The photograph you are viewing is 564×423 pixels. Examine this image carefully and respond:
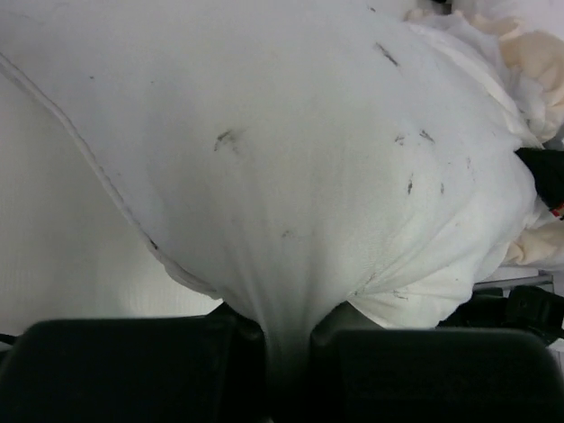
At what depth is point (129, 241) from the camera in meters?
0.382

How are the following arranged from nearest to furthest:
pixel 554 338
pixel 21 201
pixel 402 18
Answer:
1. pixel 21 201
2. pixel 554 338
3. pixel 402 18

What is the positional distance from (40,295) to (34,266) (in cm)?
2.8

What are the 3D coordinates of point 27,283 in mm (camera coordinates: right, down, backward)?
(-244, 69, -336)

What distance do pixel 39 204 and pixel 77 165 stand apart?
0.174 feet

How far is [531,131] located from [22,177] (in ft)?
1.757

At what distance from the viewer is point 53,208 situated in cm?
35.1

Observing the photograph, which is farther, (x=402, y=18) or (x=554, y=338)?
(x=402, y=18)

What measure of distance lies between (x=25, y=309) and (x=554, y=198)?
54.7cm

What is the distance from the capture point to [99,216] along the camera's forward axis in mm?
370

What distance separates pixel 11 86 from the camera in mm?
343

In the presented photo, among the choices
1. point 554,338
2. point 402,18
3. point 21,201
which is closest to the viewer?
point 21,201

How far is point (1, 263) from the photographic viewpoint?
0.328 m

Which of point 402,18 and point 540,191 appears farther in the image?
point 402,18

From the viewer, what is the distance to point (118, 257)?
0.375 m

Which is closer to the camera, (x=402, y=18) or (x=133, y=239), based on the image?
(x=133, y=239)

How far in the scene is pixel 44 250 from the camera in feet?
1.130

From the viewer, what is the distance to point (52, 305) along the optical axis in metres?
0.344

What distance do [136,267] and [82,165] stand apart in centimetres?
12.1

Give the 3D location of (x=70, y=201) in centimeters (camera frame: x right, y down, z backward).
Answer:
(-21.6, -1.1, -35.9)

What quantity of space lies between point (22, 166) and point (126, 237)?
4.61 inches

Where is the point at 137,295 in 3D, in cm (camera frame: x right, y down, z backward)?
(-15.7, 9.1, -38.1)

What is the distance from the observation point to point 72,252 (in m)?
0.355
